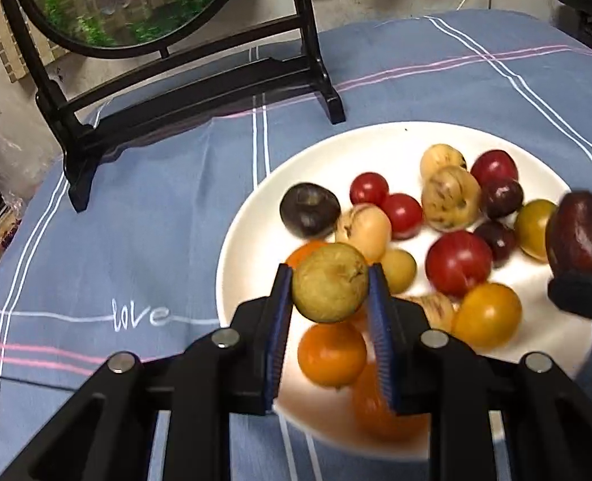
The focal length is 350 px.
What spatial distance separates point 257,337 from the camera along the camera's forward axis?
0.290ft

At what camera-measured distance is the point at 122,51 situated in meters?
0.322

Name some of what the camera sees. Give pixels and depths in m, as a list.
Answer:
- blue striped tablecloth (158, 187): 0.352 m
- small round olive-green fruit (329, 282): 0.108 m

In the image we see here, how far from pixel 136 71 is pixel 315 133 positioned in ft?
0.748

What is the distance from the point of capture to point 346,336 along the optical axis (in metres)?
0.176

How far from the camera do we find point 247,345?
87 mm

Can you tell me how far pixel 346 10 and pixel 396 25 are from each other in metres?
0.525

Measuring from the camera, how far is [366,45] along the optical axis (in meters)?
0.451

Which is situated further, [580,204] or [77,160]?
[77,160]

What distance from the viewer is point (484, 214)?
214mm

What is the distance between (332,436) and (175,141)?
14.78 inches

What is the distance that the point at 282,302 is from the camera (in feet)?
0.337

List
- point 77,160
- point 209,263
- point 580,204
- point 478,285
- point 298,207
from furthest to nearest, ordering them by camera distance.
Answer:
point 77,160 → point 209,263 → point 298,207 → point 478,285 → point 580,204

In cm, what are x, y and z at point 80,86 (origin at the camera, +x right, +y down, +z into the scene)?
(-76.8, -49.1, 95.3)

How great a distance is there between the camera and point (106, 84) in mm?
348

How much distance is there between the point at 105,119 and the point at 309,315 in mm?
422

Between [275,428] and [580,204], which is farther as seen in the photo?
[275,428]

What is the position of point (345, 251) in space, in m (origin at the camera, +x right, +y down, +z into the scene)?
(0.016, 0.004, 0.114)
